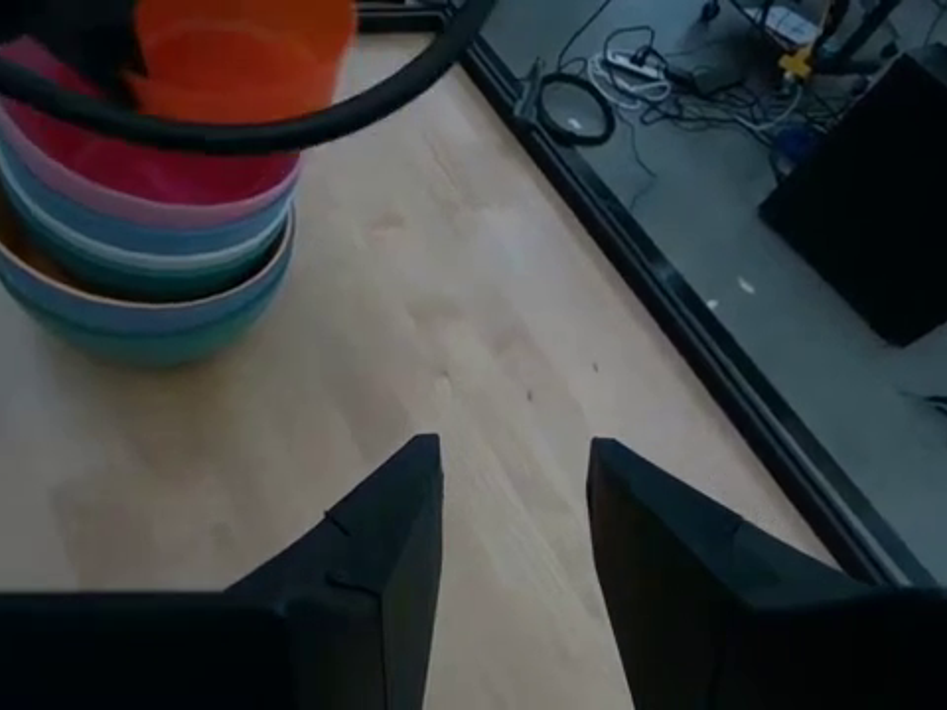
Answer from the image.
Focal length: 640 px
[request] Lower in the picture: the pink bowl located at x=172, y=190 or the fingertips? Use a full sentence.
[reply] The fingertips are lower in the picture.
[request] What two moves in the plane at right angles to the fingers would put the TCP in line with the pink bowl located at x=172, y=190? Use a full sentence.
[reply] The offset is 13.9 cm to the left and 2.4 cm up.
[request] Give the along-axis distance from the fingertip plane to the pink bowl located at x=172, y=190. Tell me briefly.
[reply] 20.9 cm forward.
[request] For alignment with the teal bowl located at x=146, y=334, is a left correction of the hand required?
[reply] yes
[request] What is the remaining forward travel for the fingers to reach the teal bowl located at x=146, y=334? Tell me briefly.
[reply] Approx. 23.1 cm.
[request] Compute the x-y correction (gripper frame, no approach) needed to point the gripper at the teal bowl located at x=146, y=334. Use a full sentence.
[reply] It's 17.3 cm to the left and 5.4 cm down in the gripper's frame.
